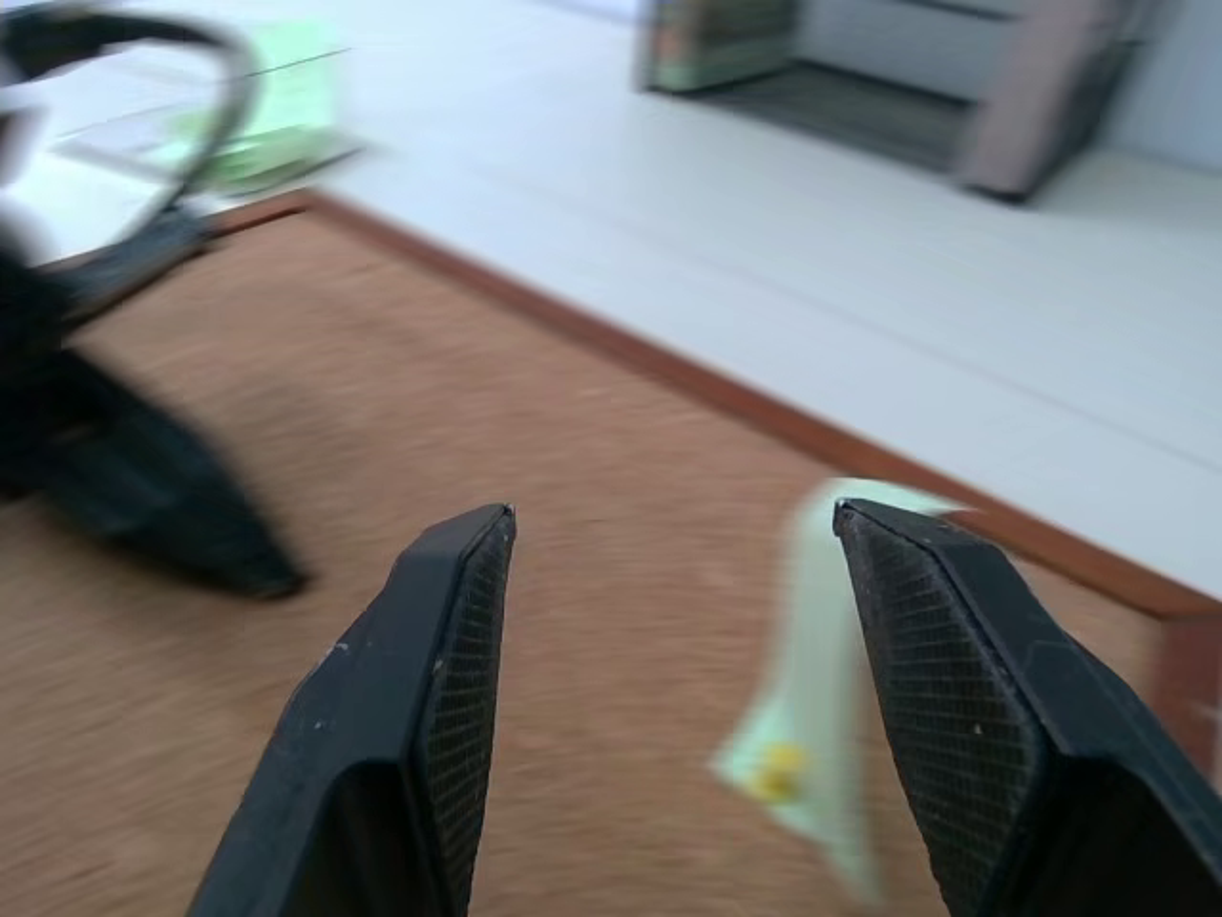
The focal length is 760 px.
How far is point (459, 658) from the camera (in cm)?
6.9
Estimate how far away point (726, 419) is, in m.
0.238
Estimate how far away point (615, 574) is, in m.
0.187
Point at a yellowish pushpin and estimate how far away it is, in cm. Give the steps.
Position in the image: (778, 774)
Endpoints: (779, 744), (779, 803)
Apparent size = 803 − 744 = 59 px
Real size ≈ 1.2 cm
Distance = focal length × real size / apparent size = 760 × 1.2 / 59 = 15.5 cm
